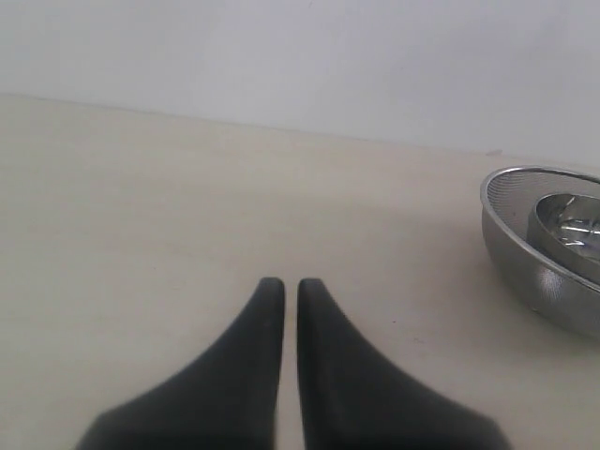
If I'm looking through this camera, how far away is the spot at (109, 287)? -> Close to 0.366 m.
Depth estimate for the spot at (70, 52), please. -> About 0.619 m.
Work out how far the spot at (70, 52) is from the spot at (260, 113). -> 0.261 m
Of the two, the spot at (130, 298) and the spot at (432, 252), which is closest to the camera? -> That's the spot at (130, 298).
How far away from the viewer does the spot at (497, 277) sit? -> The spot at (497, 277) sits about 0.440 m away.
